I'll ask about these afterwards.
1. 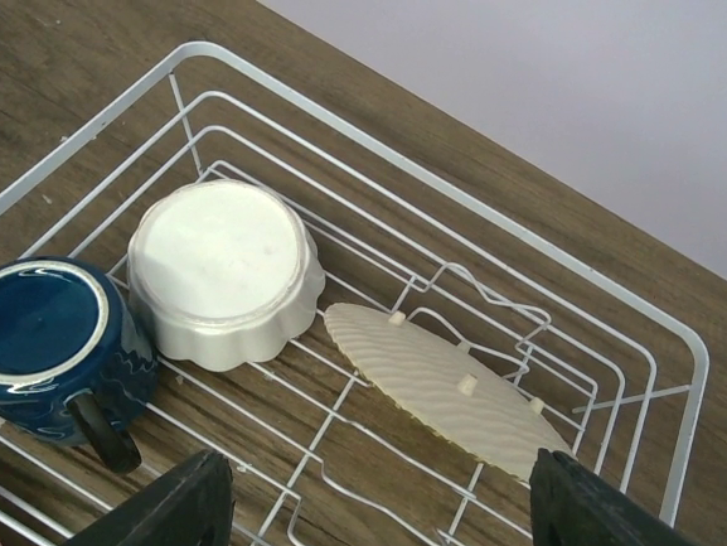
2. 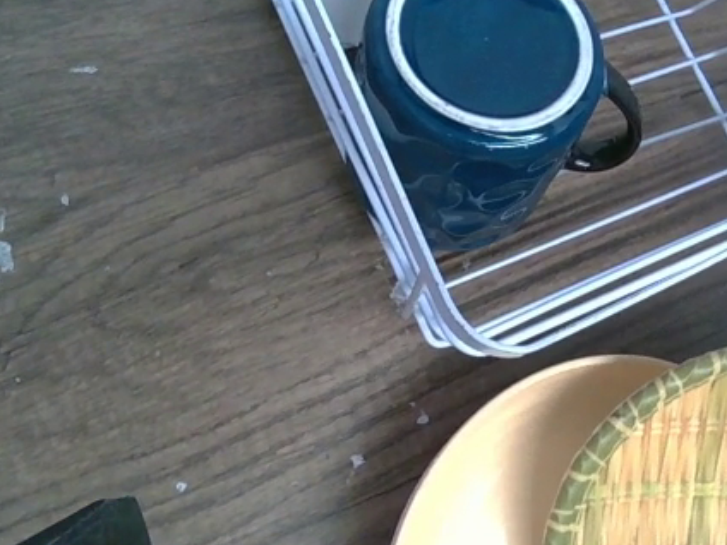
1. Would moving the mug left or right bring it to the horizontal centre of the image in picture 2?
left
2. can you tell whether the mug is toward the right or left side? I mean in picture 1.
left
